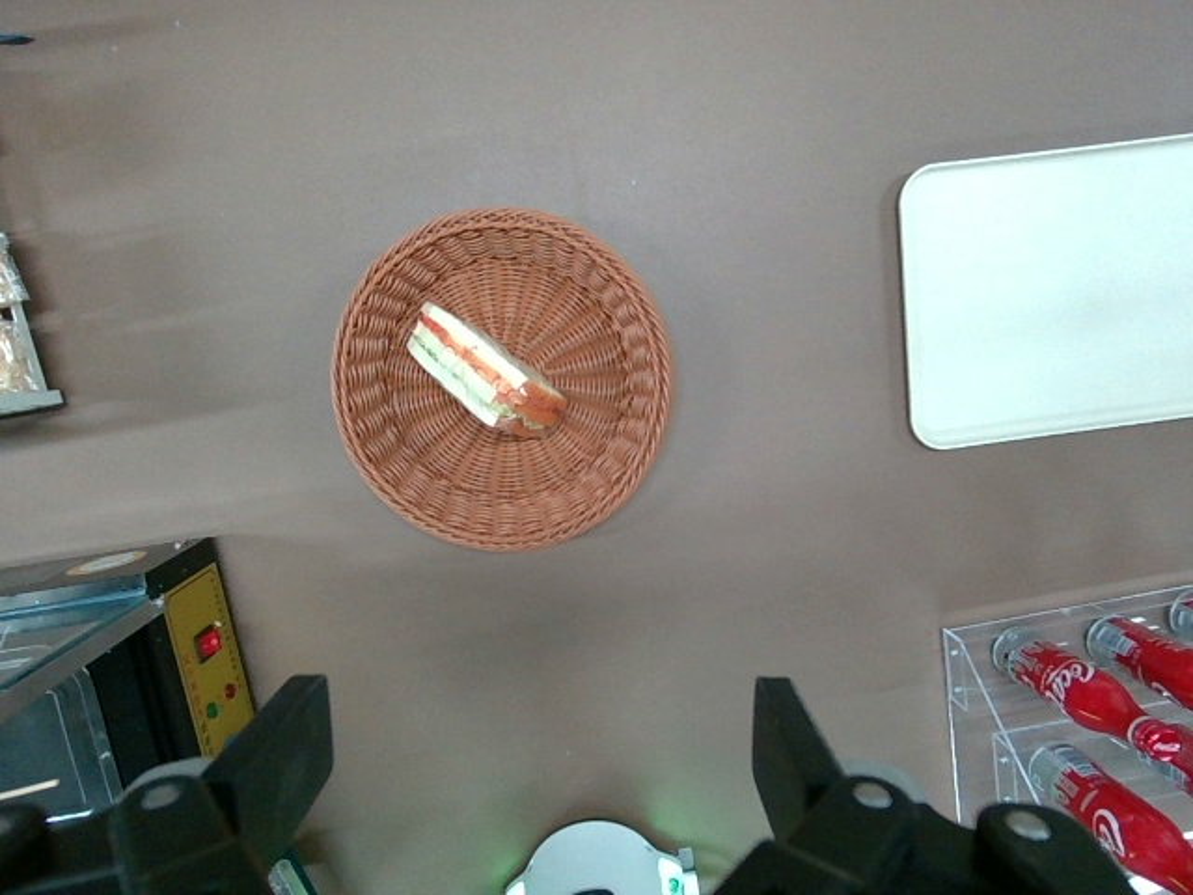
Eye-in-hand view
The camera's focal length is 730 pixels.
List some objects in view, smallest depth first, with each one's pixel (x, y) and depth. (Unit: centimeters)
- wrapped sandwich: [504, 392]; 54.9 cm
- red soda bottle: [1143, 839]; 55.7 cm
- red soda bottle: [1093, 698]; 61.2 cm
- white rack: [13, 295]; 62.6 cm
- clear plastic package: [15, 366]; 63.5 cm
- brown wicker basket: [550, 291]; 65.3 cm
- red soda bottle: [1158, 662]; 66.0 cm
- white tray: [1048, 291]; 68.5 cm

